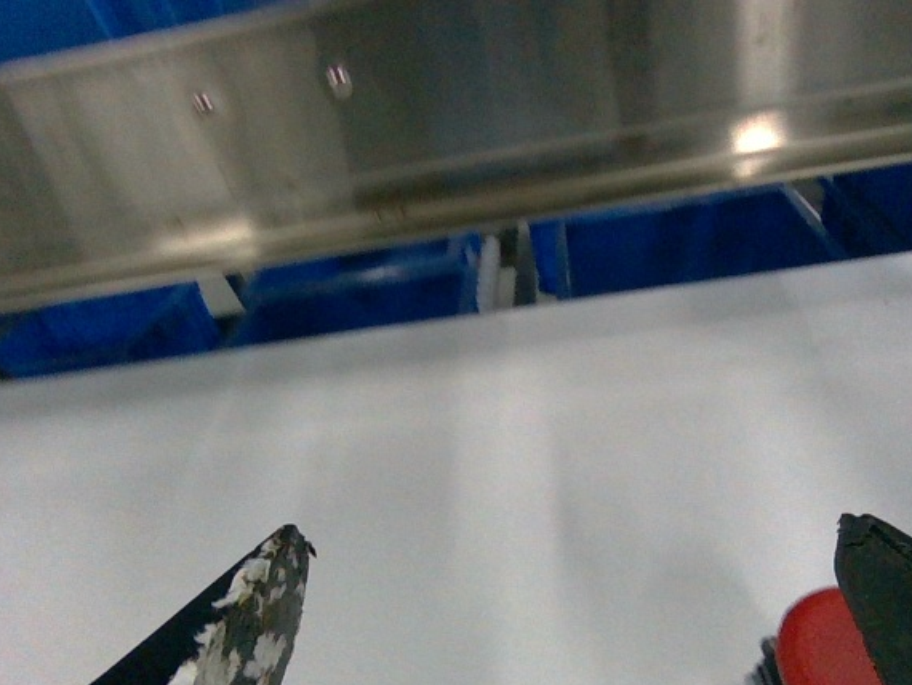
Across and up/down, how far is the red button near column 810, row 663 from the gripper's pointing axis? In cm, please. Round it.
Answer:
Right by 6 cm and down by 6 cm.
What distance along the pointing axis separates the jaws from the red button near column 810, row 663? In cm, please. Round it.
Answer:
Approx. 2 cm.
